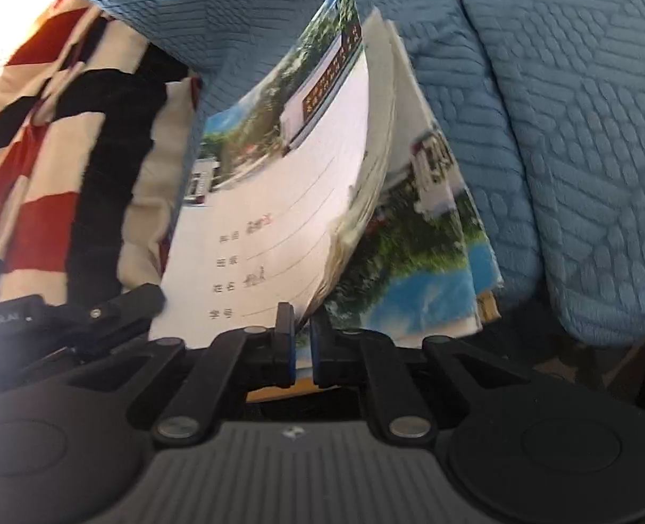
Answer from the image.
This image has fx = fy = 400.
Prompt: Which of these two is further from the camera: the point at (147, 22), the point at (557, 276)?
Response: the point at (147, 22)

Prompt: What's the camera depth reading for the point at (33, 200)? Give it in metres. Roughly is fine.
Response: 0.34 m

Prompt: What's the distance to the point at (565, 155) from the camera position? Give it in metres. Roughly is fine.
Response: 0.17 m

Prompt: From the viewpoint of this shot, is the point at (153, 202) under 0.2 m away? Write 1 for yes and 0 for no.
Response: 0

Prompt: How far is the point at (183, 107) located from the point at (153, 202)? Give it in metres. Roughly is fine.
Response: 0.14 m

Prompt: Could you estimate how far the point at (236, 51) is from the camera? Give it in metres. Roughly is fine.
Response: 0.43 m

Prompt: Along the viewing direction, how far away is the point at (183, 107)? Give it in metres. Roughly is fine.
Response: 0.45 m

